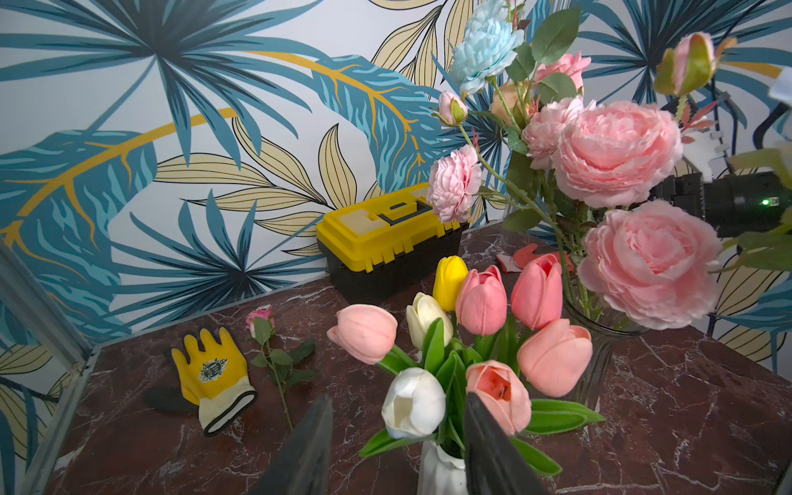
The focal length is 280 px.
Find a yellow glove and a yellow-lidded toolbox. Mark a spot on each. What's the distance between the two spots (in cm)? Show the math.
Yellow glove: at (215, 384), depth: about 46.9 cm
Yellow-lidded toolbox: at (386, 241), depth: about 55.5 cm
Offset in the image plane: about 36.6 cm
Depth offset = 55.5 - 46.9 = 8.6 cm
Distance = sqrt(offset in the image plane^2 + depth offset^2) = sqrt(36.6^2 + 8.6^2) = 37.6 cm
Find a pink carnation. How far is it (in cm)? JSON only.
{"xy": [455, 176], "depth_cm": 27.1}
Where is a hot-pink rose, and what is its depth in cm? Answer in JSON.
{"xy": [653, 250], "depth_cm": 17.7}
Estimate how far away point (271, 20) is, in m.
0.487
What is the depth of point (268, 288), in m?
0.701
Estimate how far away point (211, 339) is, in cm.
52.8
